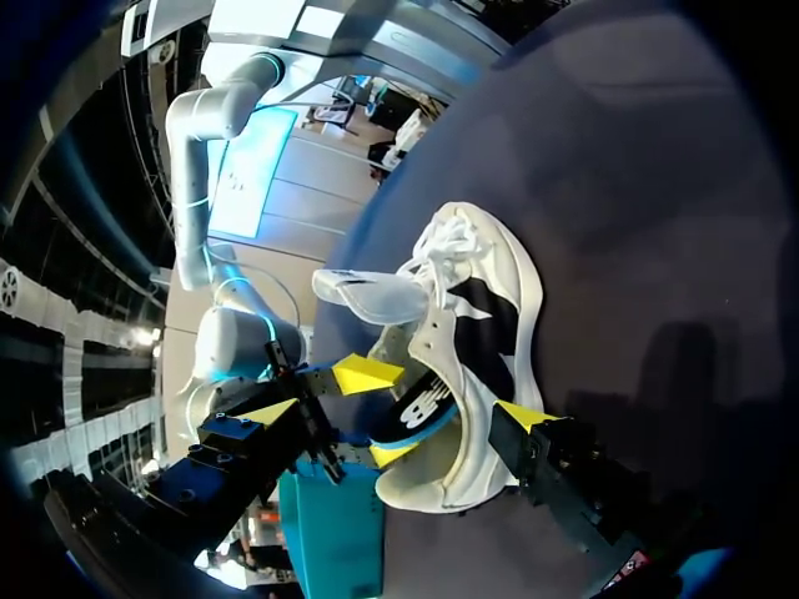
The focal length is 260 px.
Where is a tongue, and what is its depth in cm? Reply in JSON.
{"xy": [368, 293], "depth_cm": 14.8}
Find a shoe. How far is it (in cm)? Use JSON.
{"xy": [481, 313], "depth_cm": 17.6}
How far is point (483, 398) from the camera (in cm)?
15.0
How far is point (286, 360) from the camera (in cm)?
19.7
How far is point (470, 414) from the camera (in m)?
0.146
